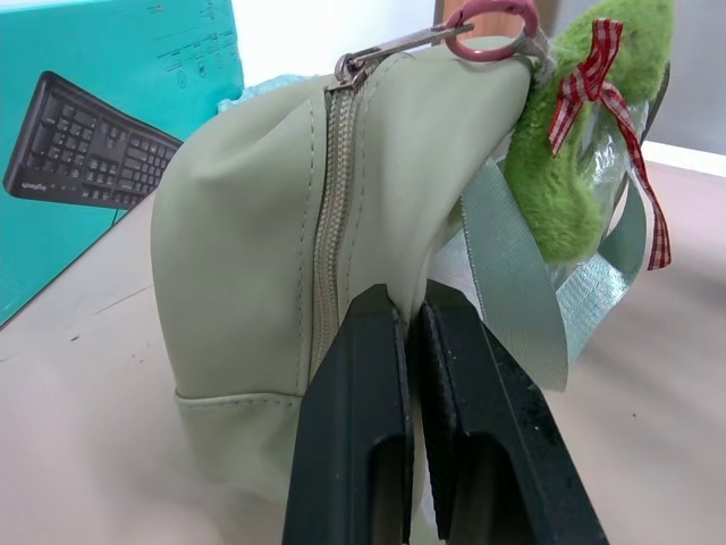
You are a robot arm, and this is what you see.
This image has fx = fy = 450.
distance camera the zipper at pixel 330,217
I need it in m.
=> ~0.107 m
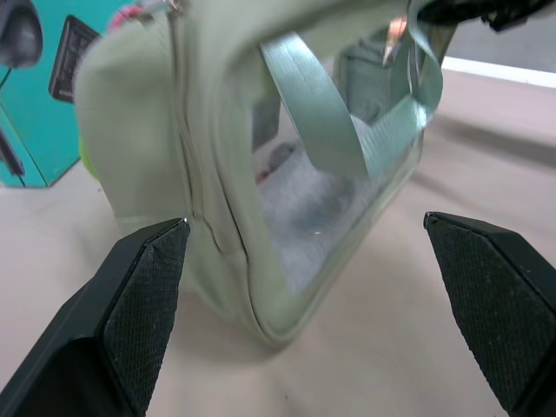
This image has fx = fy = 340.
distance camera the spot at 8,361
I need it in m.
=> ~0.186 m
